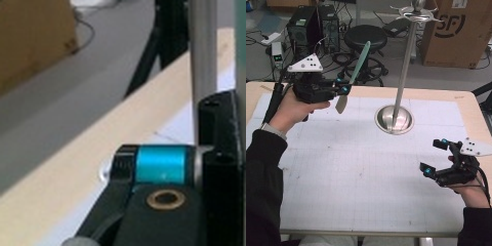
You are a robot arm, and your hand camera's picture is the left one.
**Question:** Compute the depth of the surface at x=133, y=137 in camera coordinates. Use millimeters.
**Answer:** About 512 mm.

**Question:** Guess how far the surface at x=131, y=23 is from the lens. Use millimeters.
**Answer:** Depth: 2204 mm.

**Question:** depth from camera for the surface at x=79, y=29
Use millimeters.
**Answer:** I'd estimate 2195 mm.

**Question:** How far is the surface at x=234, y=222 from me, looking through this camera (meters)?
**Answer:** Depth: 0.074 m.

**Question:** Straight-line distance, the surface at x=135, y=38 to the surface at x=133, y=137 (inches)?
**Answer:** Just about 63.9 in.

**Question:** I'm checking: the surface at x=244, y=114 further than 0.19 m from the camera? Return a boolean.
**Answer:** false

